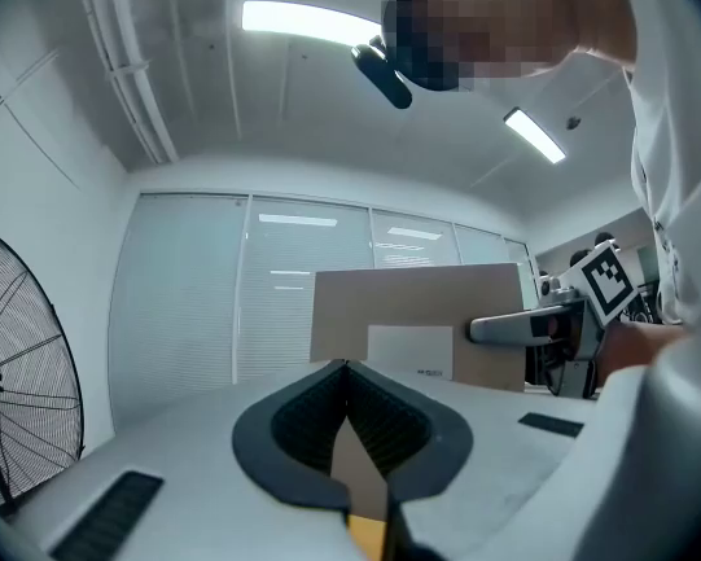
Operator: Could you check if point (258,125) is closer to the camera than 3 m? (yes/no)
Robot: yes
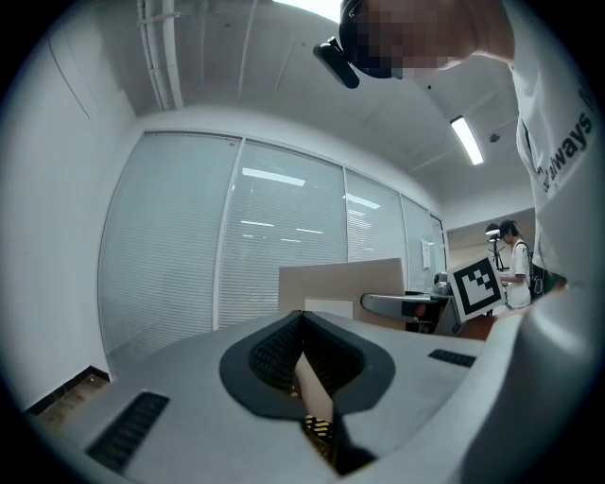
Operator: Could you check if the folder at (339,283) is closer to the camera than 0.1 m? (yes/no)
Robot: no
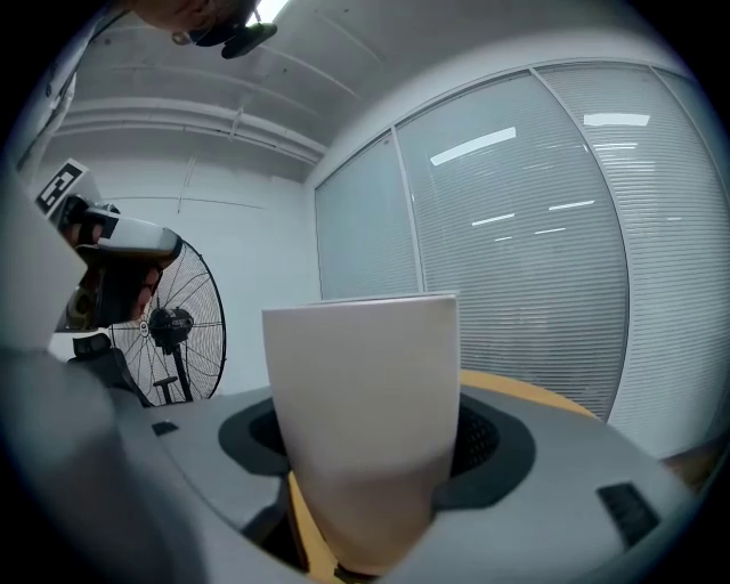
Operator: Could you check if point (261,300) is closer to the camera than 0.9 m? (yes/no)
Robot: no
